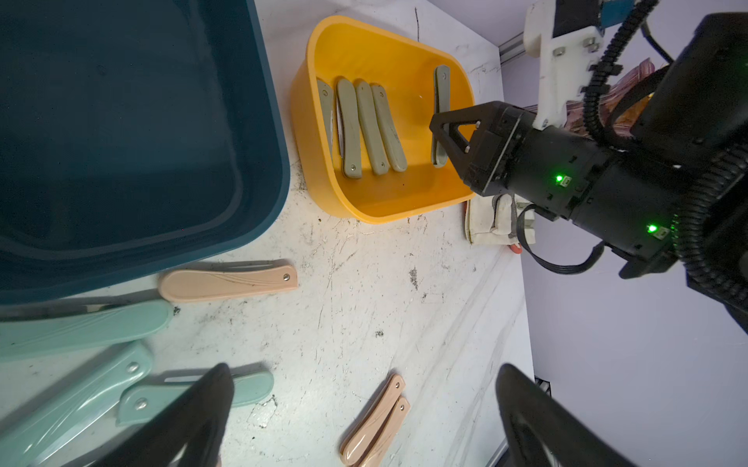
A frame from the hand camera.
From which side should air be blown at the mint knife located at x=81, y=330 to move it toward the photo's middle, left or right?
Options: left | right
left
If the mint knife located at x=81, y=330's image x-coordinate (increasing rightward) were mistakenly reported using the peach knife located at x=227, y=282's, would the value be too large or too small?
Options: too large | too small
too large
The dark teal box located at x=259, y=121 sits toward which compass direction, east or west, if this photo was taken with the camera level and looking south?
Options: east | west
east
